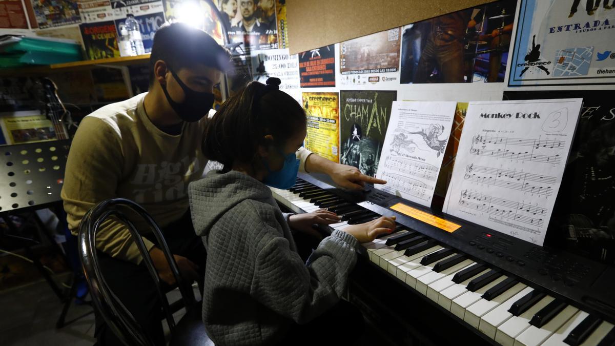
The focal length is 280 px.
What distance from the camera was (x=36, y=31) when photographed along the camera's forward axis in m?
1.95

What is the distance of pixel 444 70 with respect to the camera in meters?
0.95

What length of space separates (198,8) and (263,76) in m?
0.65

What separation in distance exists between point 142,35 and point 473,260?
7.67 ft

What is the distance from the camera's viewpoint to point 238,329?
68cm

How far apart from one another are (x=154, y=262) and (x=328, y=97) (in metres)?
1.11

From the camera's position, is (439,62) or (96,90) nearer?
(439,62)

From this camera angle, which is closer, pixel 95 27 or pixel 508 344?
pixel 508 344

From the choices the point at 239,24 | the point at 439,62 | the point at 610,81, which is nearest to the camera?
the point at 610,81

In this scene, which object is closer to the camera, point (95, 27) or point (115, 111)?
point (115, 111)

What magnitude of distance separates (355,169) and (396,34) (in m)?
0.56

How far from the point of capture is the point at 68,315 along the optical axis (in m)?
1.79

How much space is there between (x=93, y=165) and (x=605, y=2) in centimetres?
153

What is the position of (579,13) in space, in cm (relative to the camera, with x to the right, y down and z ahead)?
(65, -38, 66)

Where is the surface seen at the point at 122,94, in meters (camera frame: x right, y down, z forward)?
(-1.44, -0.61, 2.14)

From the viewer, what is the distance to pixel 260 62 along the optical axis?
6.10ft

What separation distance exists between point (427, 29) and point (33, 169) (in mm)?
1908

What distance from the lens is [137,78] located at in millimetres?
2105

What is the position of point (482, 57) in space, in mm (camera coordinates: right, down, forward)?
(535, -355, 844)

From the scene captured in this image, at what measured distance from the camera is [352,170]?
122 cm

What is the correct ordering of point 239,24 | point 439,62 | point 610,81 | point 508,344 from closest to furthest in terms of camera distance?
point 508,344 < point 610,81 < point 439,62 < point 239,24

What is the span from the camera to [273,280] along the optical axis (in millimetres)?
600

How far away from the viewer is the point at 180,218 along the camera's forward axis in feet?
4.37
